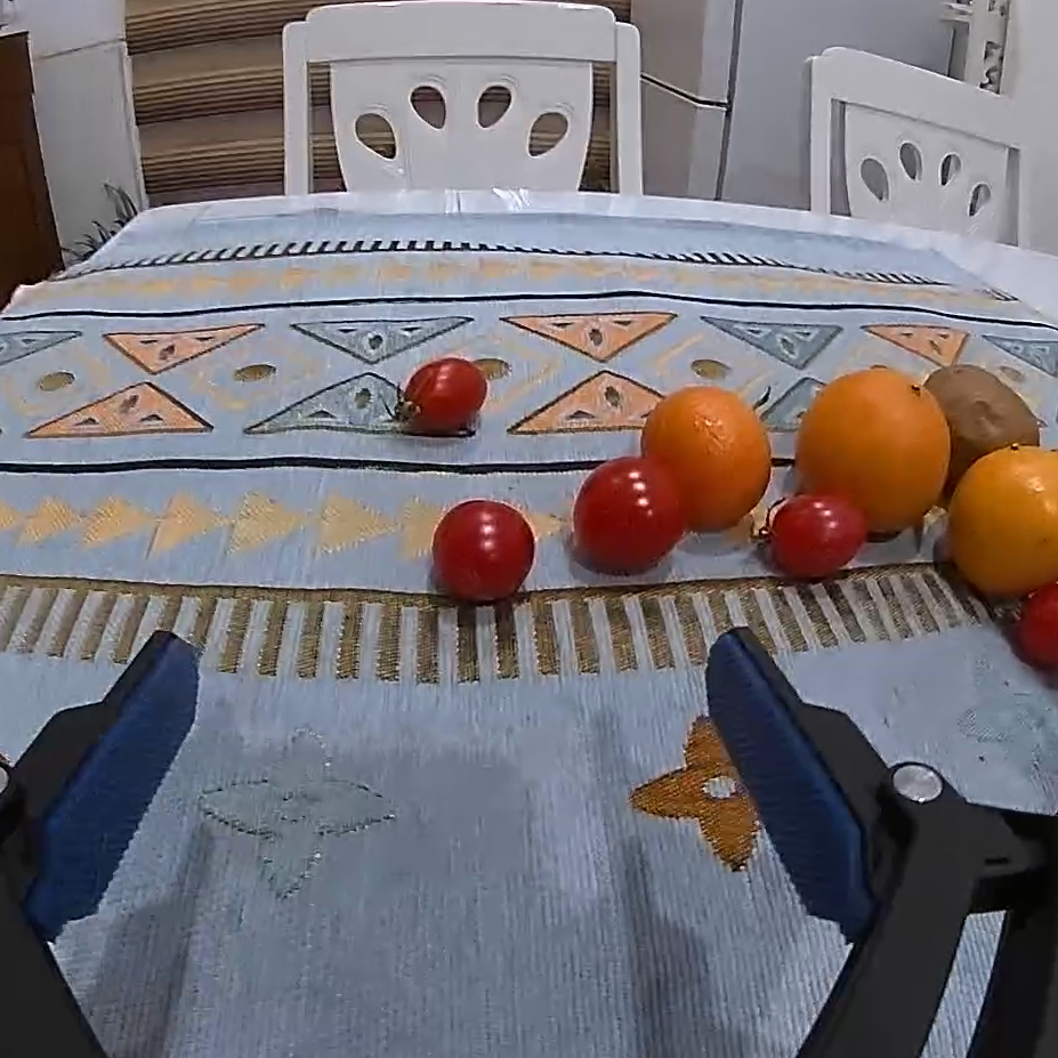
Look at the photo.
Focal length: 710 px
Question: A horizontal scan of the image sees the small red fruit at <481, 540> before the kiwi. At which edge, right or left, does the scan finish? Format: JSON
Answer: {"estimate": "right"}

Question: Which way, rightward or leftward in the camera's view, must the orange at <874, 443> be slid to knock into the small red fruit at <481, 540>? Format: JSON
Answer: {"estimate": "leftward"}

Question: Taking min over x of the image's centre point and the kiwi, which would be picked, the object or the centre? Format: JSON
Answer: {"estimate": "the centre"}

